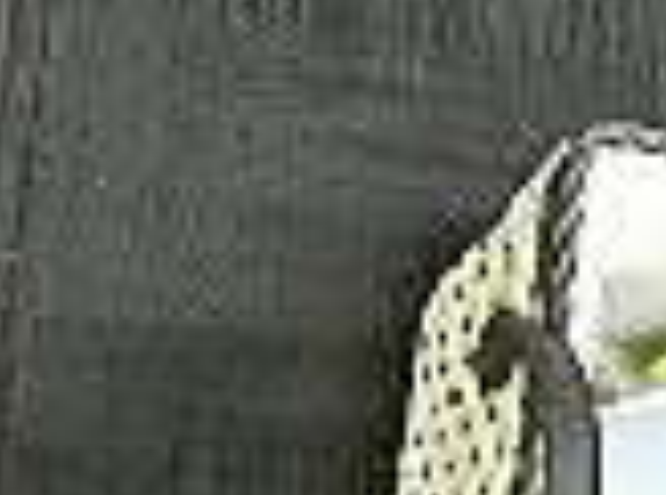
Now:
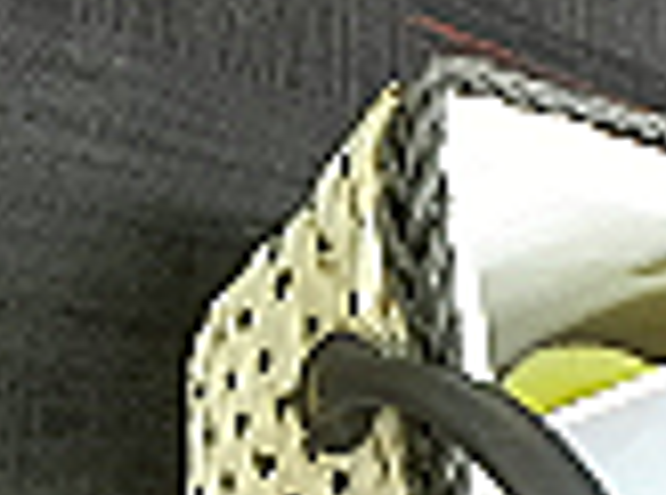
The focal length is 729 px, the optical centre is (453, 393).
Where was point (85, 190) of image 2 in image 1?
[393, 221]
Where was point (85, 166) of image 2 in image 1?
[391, 193]
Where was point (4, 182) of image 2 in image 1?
[313, 220]
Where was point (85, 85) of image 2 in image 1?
[385, 105]
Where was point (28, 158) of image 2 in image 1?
[336, 191]
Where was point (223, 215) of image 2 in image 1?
hidden
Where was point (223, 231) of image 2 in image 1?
hidden
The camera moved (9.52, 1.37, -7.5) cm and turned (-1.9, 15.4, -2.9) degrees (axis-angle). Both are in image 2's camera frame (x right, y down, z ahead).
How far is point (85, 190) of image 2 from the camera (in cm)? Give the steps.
In image 1: (393, 221)
Lens distortion: small
Without the rotation = (393, 221) rotated by (1.9, -15.4, 2.9) degrees = (195, 176)
Disparity in x = 195 - 85 = 110 px
Pixels from centre = 195 - 453 = -258 px
Depth = (focal length × move right - pixels from centre × move ahead) / disparity = (729 × 9.52 - (-258) × (-7.5)) / 110 = (6940.08 - 1935) / 110 = 5005.08 / 110 = 45.5 cm
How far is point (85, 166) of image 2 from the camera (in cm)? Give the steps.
In image 1: (391, 193)
Lens distortion: small
Without the rotation = (391, 193) rotated by (1.9, -15.4, 2.9) degrees = (194, 145)
Disparity in x = 194 - 85 = 109 px
Pixels from centre = 194 - 453 = -259 px
Depth = (focal length × move right - pixels from centre × move ahead) / disparity = (729 × 9.52 - (-259) × (-7.5)) / 109 = (6940.08 - 1942.5) / 109 = 4997.58 / 109 = 45.8 cm
